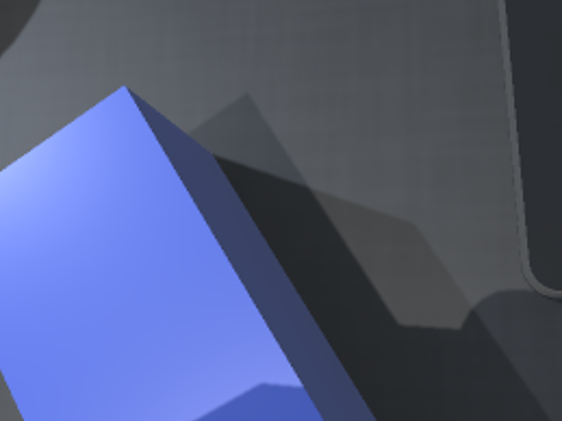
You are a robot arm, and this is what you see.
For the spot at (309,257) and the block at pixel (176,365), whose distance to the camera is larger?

the spot at (309,257)

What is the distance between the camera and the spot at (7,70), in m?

0.303 m

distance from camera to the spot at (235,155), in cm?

27.7 cm

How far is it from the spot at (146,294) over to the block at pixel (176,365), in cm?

1.8 cm

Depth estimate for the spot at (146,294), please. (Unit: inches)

7.9 in

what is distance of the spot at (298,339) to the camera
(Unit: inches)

8.5 in

